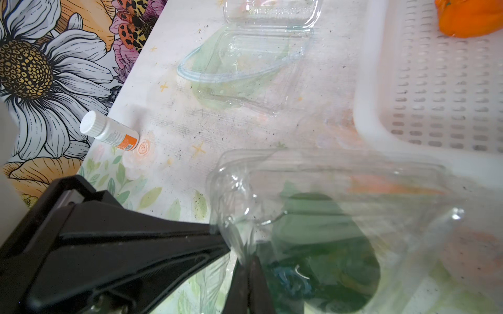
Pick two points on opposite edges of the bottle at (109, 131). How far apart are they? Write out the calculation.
Real span ≈ 4.1 cm
Opposite edges: (105, 142), (114, 120)
Apparent span = √((114 − 105)² + (142 − 120)²) = 24 px
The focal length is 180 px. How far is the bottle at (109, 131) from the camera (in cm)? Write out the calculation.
Depth = focal length × real span / apparent span = 180 × 4.1 / 24 = 30.7 cm
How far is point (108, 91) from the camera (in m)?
0.472
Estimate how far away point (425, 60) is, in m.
0.204
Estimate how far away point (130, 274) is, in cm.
8.6
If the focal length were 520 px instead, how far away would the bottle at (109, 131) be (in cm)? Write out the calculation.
Depth = focal length × real span / apparent span = 520 × 4.1 / 24 = 88.8 cm
